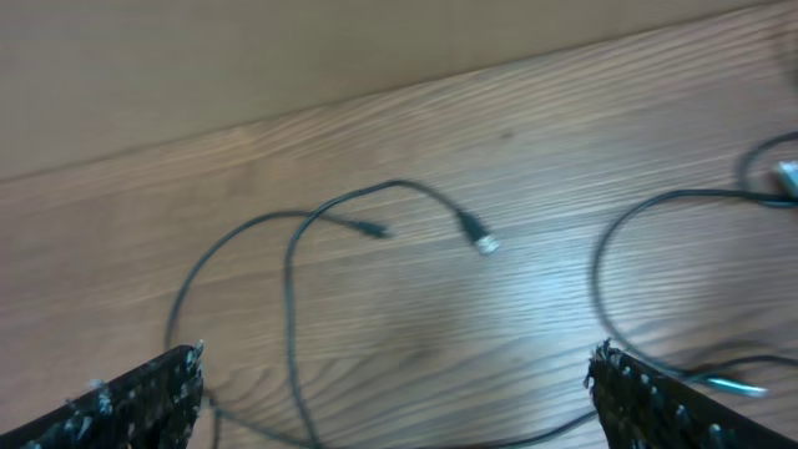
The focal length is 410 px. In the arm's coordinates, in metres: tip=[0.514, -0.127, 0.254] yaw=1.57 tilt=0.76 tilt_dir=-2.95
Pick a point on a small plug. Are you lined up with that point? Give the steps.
Small plug: pixel (483, 241)
Spot straight below the gripper: (454, 353)
Offset right in the picture ≈ 0.027 m
Offset up in the picture ≈ 0.093 m
Picture right, in the arm's axes = (cos(yaw), sin(yaw)) = (cos(1.57), sin(1.57)) = (0.001, 1.000)
Picture up, in the arm's axes = (-sin(yaw), cos(yaw)) = (-1.000, 0.001)
Move = offset right × picture right + offset up × picture up = 0.027 × (0.001, 1.000) + 0.093 × (-1.000, 0.001) = (-0.093, 0.027) m
Target = tip + move = (0.514, -0.127) + (-0.093, 0.027) = (0.421, -0.100) m
Distance to move = √((-0.093)² + 0.027²) = 0.097 m
Lined up (within 0.02 m)? 0.097 ≥ 0.02, so no
